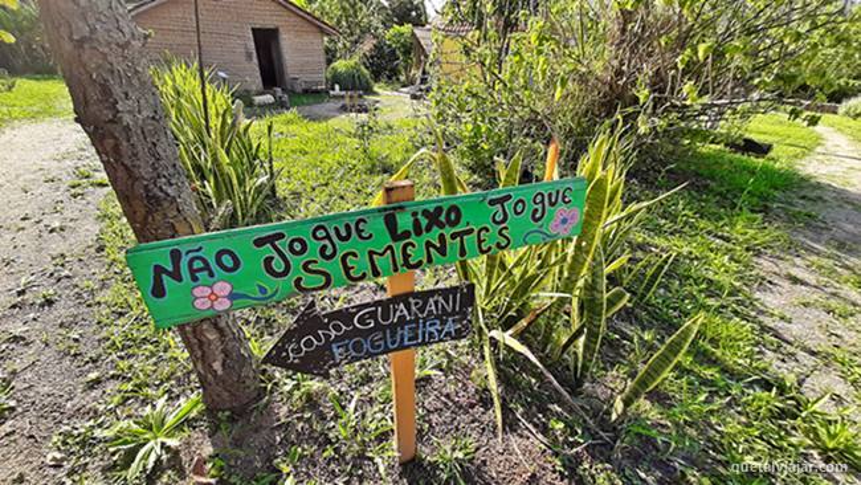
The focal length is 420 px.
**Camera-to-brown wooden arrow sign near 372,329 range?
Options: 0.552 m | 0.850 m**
0.850 m

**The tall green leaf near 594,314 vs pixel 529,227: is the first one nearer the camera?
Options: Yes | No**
No

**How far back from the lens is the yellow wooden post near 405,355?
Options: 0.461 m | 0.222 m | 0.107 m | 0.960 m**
0.960 m

